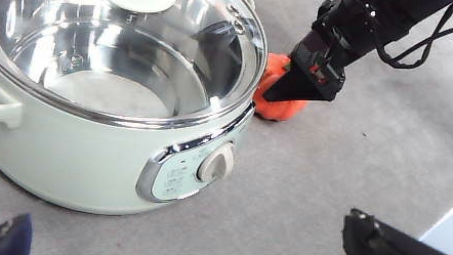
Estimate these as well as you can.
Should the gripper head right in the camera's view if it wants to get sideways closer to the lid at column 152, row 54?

no

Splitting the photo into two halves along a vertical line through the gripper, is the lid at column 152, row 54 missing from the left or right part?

right

